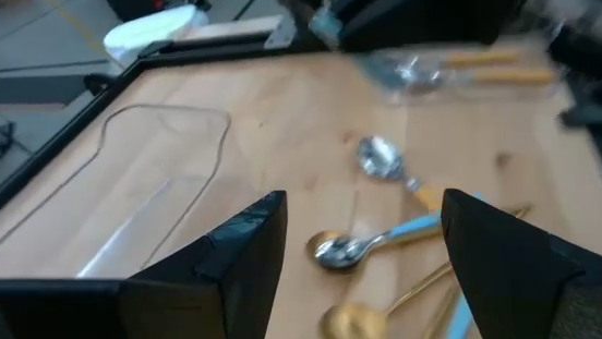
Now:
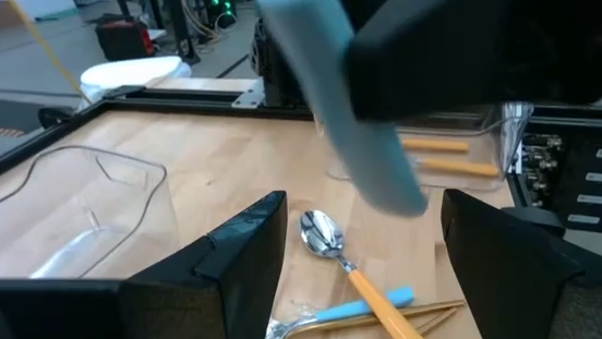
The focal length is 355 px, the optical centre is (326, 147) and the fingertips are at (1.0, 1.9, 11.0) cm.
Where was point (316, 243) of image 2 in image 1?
[378, 168]
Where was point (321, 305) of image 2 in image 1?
[393, 222]
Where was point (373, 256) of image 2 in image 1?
[436, 173]
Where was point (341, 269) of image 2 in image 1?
[406, 189]
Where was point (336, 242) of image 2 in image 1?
[397, 164]
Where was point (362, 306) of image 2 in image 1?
[431, 219]
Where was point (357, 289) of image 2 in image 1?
[424, 205]
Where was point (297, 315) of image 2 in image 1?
[373, 233]
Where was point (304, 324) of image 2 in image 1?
[381, 239]
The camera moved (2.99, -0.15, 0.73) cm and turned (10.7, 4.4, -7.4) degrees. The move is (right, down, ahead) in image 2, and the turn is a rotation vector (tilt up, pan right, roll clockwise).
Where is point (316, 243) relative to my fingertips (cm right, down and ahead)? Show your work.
Match in image 1: (378, 168)
Lens distortion: small
Without the rotation = (378, 168) rotated by (-10.7, -4.4, 7.4) degrees = (344, 240)
Disparity in x = 344 − 316 = 28 px
Pixels from centre = 344 − 326 = 18 px
Depth = (focal length × move right − pixels from centre × move ahead) ÷ disparity = (355 × 2.99 − 18 × 0.73) ÷ 28 = (1061.45 − 13.14) ÷ 28 = 1048.31 ÷ 28 = 37.4 cm
Right of the camera = (x − centre x) × depth ÷ focal length = (316 − 326) × 37.4 ÷ 355 = -1.1 cm
Down from the camera = (y − centre y) × depth ÷ focal length = (243 − 147) × 37.4 ÷ 355 = 10.1 cm
Offset = (right, down, depth) − fingertips = (-1.1, 10.1, 37.4) − (1.0, 1.9, 11.0) = (-2.1, 8.2, 26.4) cm
If I closed now, would that point be between the fingertips? no
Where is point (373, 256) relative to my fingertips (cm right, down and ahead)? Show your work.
Match in image 1: (436, 173)
Lens distortion: small
Without the rotation = (436, 173) rotated by (-10.7, -4.4, 7.4) degrees = (401, 253)
Disparity in x = 401 − 373 = 28 px
Pixels from centre = 401 − 326 = 75 px
Depth = (focal length × move right − pixels from centre × move ahead) ÷ disparity = (355 × 2.99 − 75 × 0.73) ÷ 28 = (1061.45 − 54.75) ÷ 28 = 1006.7 ÷ 28 = 36.0 cm
Right of the camera = (x − centre x) × depth ÷ focal length = (373 − 326) × 36.0 ÷ 355 = 4.8 cm
Down from the camera = (y − centre y) × depth ÷ focal length = (256 − 147) × 36.0 ÷ 355 = 11.1 cm
Offset = (right, down, depth) − fingertips = (4.8, 11.1, 36.0) − (1.0, 1.9, 11.0) = (3.8, 9.2, 25.0) cm
If I closed now, would that point be between the fingertips? no
